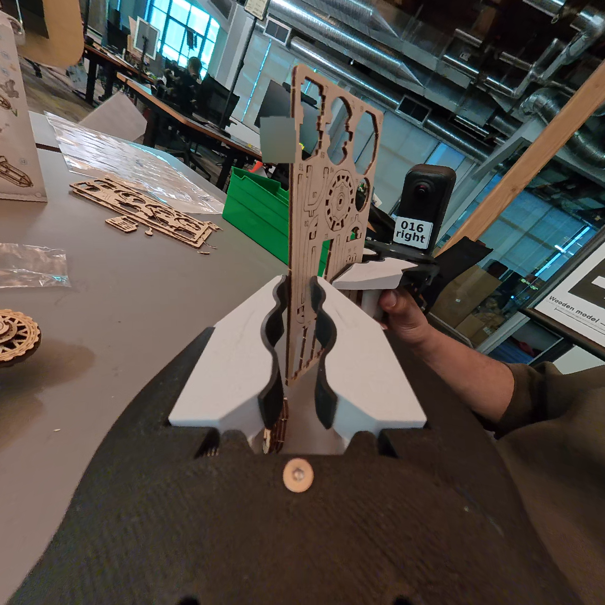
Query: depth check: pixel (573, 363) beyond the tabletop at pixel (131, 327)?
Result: Yes
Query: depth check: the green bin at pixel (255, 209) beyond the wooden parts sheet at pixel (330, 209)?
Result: Yes
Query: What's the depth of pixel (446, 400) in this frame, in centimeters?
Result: 6.9
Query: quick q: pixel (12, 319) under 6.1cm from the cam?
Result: No
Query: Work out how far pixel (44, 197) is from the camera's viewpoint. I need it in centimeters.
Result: 28.7
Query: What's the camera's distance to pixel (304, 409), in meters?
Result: 0.247
